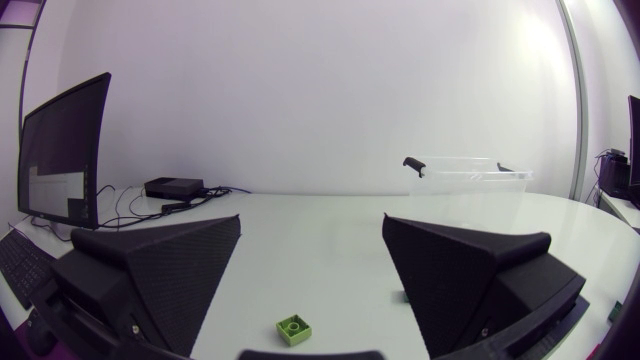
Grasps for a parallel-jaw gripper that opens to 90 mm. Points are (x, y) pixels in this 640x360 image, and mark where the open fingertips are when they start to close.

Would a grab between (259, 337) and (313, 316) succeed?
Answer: Yes

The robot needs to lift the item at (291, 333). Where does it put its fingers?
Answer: [[276, 343], [310, 324]]

